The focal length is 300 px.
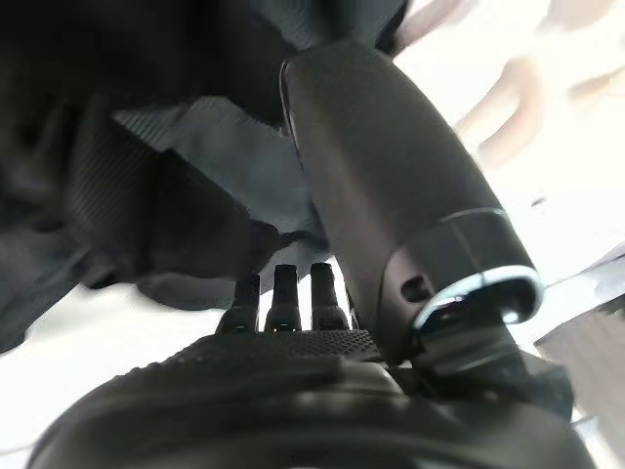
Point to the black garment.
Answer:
[127,186]

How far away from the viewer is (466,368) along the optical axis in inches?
1.98
